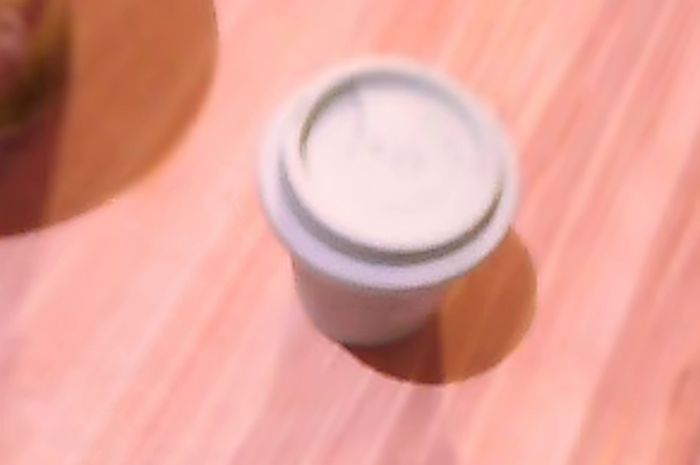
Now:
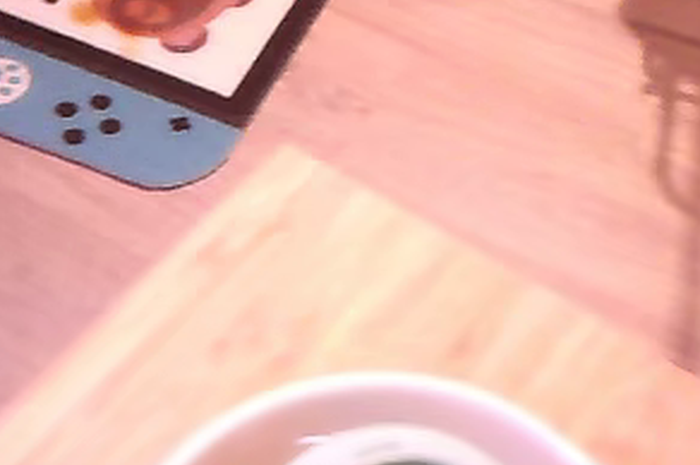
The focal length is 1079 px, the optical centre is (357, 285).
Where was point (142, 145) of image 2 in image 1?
out of view
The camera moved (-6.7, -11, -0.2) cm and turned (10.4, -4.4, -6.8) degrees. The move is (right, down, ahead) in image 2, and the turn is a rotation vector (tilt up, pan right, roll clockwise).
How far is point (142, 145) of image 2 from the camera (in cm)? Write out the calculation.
In image 1: out of view, so can't triangulate
Depth by eye ≈ 122.2 cm
